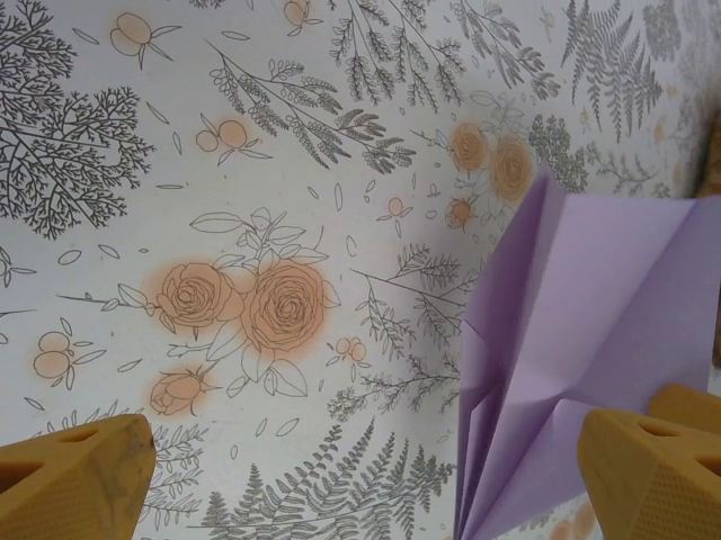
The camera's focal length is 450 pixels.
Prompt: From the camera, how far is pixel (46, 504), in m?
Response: It's about 0.065m away.

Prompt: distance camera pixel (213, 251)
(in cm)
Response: Roughly 18.0cm from the viewpoint.

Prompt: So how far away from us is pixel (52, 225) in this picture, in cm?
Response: That's 14.8cm.

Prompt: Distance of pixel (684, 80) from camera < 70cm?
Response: yes

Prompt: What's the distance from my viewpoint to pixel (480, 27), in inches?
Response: Pixel (480, 27) sits about 10.0in away.

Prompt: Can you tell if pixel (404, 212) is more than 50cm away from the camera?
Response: no

